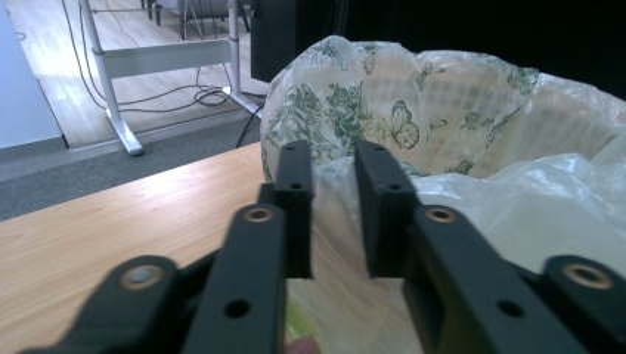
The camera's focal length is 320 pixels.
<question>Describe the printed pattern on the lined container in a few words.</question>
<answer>green butterflies and plants</answer>
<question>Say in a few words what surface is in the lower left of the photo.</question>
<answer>light wooden tabletop</answer>
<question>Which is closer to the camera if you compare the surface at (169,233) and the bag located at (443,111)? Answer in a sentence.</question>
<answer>Between the surface at (169,233) and the bag located at (443,111), the one more in the foreground is the bag located at (443,111).</answer>
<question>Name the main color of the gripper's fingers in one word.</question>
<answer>black</answer>
